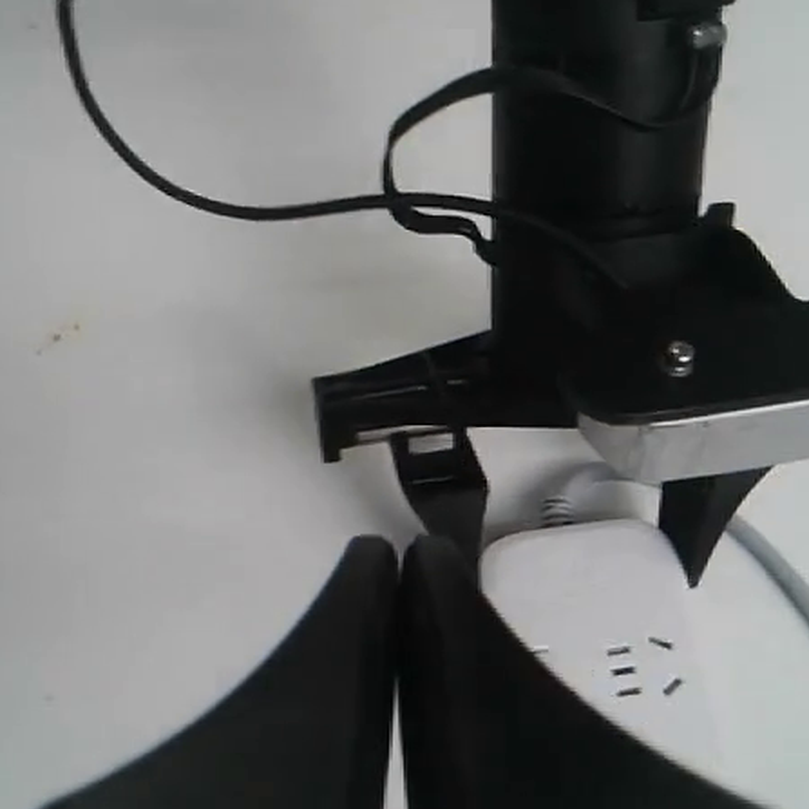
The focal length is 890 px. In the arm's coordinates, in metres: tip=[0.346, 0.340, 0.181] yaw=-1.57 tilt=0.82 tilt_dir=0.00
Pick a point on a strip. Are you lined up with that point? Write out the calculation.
Strip: at (627, 668)
Where the gripper would land if lowered straight down: (374, 765)
Gap right in the image ~ 0.078 m
Gap up in the image ~ 0.027 m
Image right, in the arm's axes = (cos(yaw), sin(yaw)) = (cos(-1.57), sin(-1.57)) = (0.001, -1.000)
Image up, in the arm's axes = (-sin(yaw), cos(yaw)) = (1.000, 0.001)
Move = gap right * image right + gap up * image up = 0.078 * (0.001, -1.000) + 0.027 * (1.000, 0.001) = (0.027, -0.078) m
Goal = tip + move = (0.346, 0.340) + (0.027, -0.078) = (0.373, 0.262) m
Distance to move = sqrt(0.027**2 + (-0.078)**2) = 0.083 m
Lined up (within 0.02 m)? 0.083 >= 0.02, so no
